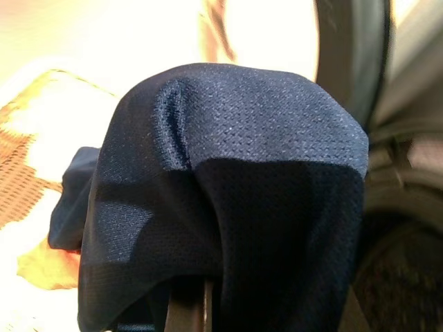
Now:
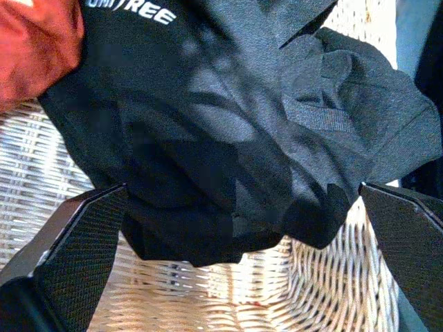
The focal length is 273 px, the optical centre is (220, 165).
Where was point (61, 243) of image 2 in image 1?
on the gripper
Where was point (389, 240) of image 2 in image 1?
on the gripper
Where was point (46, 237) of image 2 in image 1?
on the gripper
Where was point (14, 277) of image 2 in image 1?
on the gripper
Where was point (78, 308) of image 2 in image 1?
on the gripper
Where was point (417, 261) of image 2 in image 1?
on the gripper
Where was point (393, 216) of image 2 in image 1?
on the gripper
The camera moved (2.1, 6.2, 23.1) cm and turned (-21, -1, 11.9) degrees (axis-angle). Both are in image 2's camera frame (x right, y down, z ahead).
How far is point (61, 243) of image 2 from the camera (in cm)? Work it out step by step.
Same point in image 1: it moves with the camera, so can't triangulate
Depth: about 6.5 cm
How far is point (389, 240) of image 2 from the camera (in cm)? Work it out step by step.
Same point in image 1: it moves with the camera, so can't triangulate
Depth: about 9.0 cm
